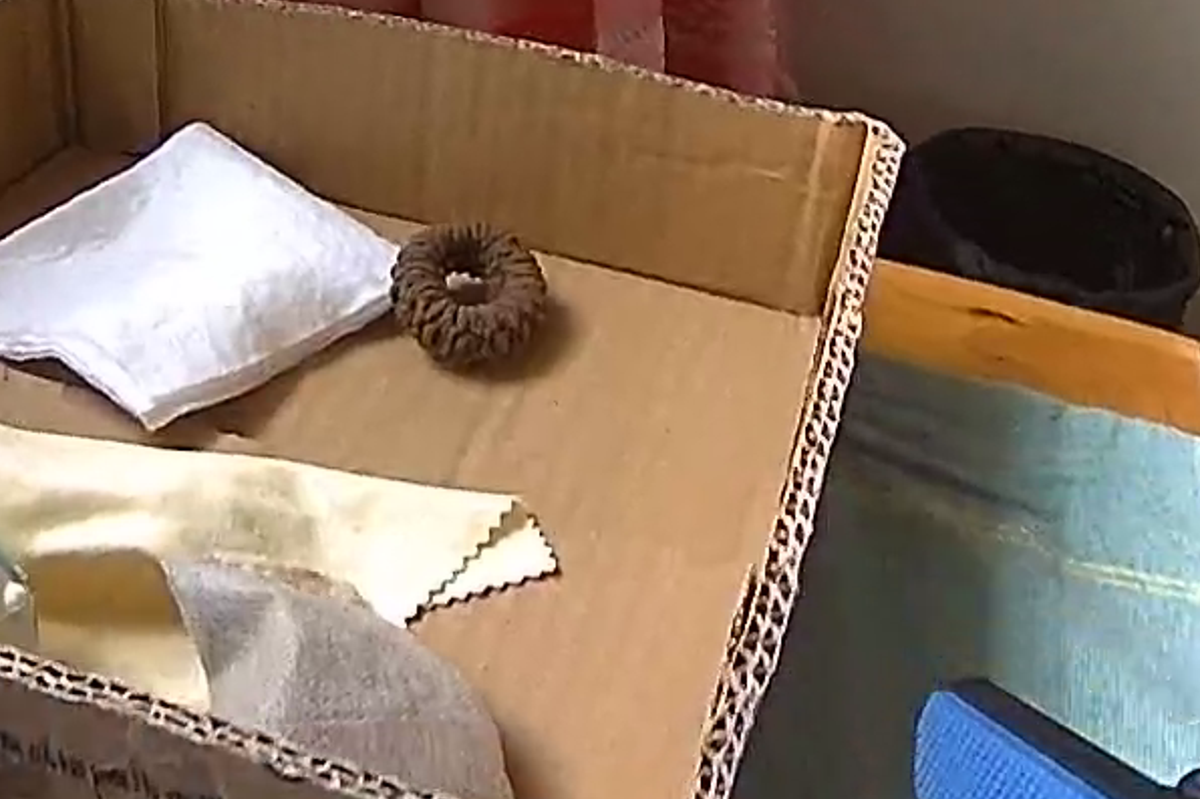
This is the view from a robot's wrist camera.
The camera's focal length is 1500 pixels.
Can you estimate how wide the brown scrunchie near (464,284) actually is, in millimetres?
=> About 40 mm
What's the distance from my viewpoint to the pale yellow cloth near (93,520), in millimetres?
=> About 290 mm
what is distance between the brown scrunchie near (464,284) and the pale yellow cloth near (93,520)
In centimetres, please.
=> About 13.4 cm
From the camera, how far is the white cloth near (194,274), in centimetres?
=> About 37.4 cm
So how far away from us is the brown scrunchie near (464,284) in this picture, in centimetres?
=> About 39.0 cm
